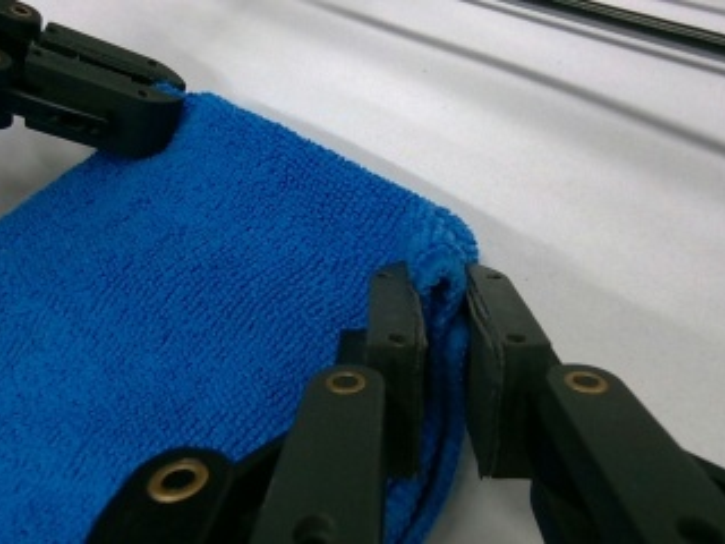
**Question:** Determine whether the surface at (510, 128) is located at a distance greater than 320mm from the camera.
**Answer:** No.

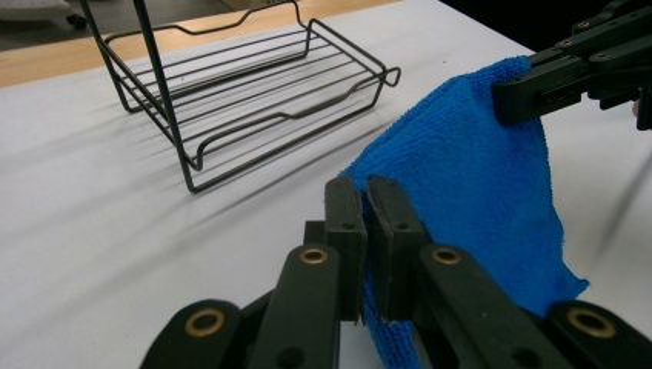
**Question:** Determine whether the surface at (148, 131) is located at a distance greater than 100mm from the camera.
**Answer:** Yes.

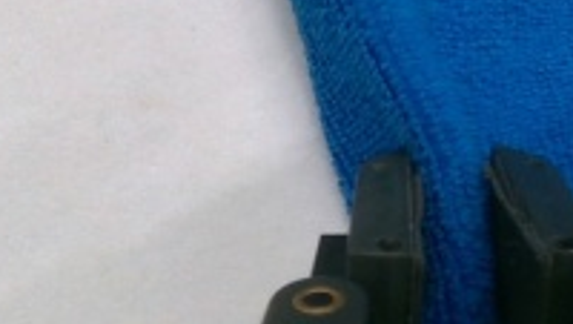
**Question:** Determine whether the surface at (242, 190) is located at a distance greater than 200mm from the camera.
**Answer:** No.

